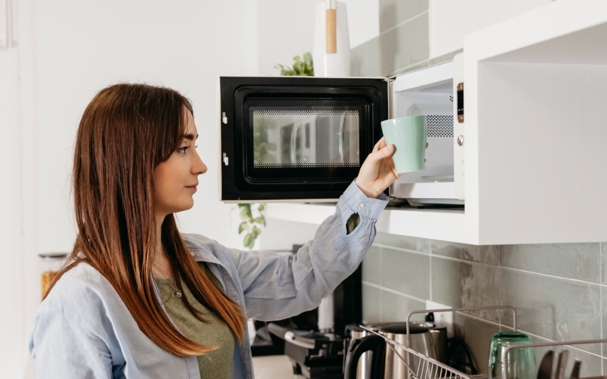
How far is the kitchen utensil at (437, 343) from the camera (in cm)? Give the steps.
Endpoints: (427, 321), (446, 363)
Real size ≈ 10.7 cm
Apparent size = √((446 − 427)² + (363 − 321)²) = 46 px
Focal length ≈ 570 px
Depth = focal length × real size / apparent size = 570 × 10.7 / 46 = 132.6 cm
